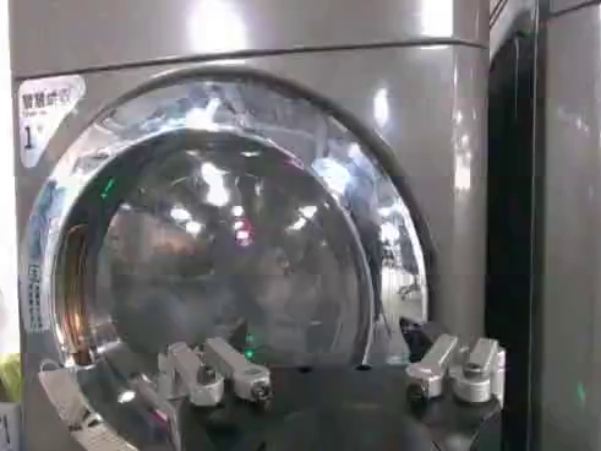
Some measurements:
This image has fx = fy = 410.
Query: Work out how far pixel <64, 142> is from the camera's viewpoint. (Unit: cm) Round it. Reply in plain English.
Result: Approximately 59 centimetres.
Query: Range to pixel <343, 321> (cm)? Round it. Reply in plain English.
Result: Depth: 52 centimetres.
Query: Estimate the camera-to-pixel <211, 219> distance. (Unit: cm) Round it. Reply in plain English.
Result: About 57 centimetres.
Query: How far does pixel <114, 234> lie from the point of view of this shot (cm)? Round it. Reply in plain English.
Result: I'd estimate 59 centimetres.
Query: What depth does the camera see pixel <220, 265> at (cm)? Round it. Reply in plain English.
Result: Approximately 58 centimetres.
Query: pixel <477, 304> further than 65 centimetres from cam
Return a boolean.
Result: false
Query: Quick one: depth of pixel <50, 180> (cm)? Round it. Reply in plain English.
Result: 56 centimetres, roughly.
